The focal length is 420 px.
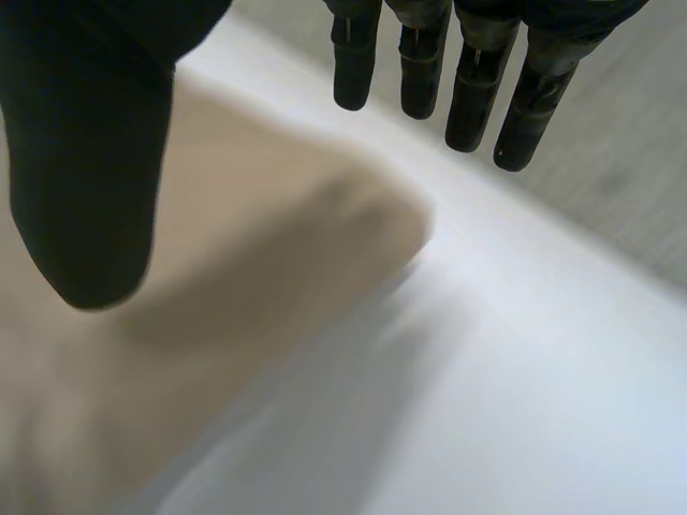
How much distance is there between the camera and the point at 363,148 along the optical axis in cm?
54.5

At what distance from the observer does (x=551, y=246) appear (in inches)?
19.39

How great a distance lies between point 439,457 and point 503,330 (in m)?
0.143

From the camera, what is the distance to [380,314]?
37.3 centimetres

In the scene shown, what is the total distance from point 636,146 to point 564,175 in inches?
3.09

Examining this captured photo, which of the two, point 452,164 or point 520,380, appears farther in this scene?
point 452,164

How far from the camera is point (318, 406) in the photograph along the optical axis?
30.4 centimetres

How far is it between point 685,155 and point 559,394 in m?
0.305

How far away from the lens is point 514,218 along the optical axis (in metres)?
0.515

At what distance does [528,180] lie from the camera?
549 mm

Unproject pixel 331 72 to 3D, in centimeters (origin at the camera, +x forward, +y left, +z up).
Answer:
(67.7, 1.4, 29.2)

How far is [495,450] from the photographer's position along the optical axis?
0.313 m

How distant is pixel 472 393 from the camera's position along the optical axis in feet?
1.123

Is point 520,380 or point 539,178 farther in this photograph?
point 539,178

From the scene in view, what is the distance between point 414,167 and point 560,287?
222mm

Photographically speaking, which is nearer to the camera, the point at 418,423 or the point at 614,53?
the point at 418,423

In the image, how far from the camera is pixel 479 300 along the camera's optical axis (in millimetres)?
410

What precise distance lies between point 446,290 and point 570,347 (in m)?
0.125

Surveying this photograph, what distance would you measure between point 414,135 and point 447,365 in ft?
1.186

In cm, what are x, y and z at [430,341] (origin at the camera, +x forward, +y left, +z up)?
(36.7, -7.9, -7.6)

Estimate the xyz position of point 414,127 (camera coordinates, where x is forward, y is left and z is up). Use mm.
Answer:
(622, -110, 187)
